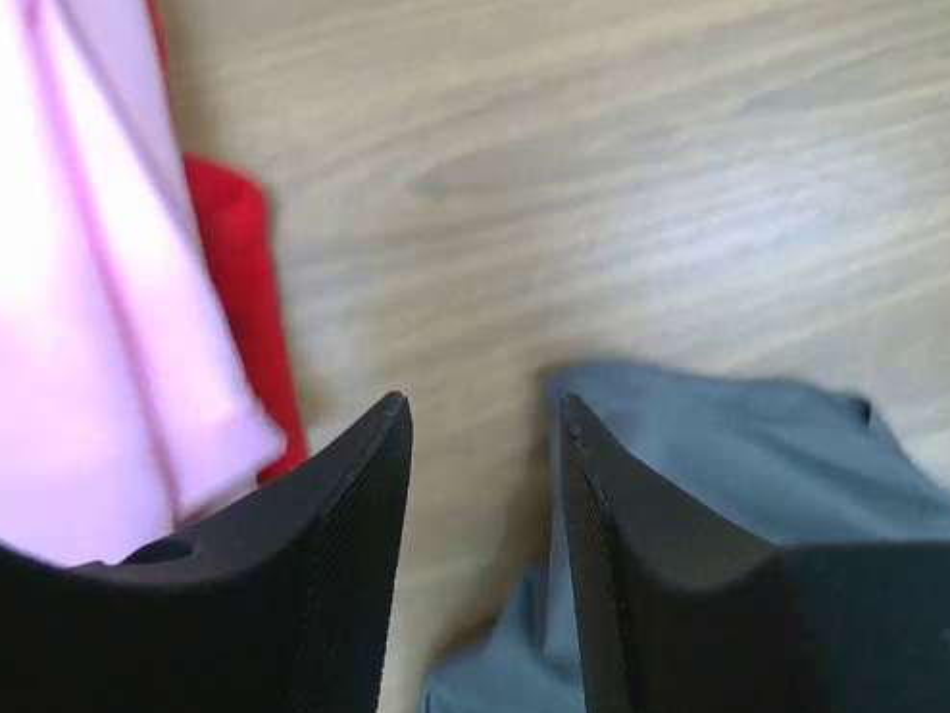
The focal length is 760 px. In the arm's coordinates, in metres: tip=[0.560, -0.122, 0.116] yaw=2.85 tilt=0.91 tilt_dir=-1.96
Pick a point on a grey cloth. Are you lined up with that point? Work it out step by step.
Grey cloth: at (800, 464)
Where the gripper would land if lowered vertically: (457, 380)
Offset right in the picture ≈ 0.117 m
Offset up in the picture ≈ -0.029 m
Picture right, in the arm's axes = (cos(yaw), sin(yaw)) = (cos(2.85), sin(2.85)) = (-0.958, 0.287)
Picture up, in the arm's axes = (-sin(yaw), cos(yaw)) = (-0.287, -0.958)
Move = offset right × picture right + offset up × picture up = 0.117 × (-0.958, 0.287) + (-0.029) × (-0.287, -0.958) = (-0.104, 0.061) m
Target = tip + move = (0.560, -0.122) + (-0.104, 0.061) = (0.456, -0.061) m
Length of the move = √((-0.104)² + 0.061²) = 0.121 m
Lined up (within 0.02 m)? 0.121 ≥ 0.02, so no
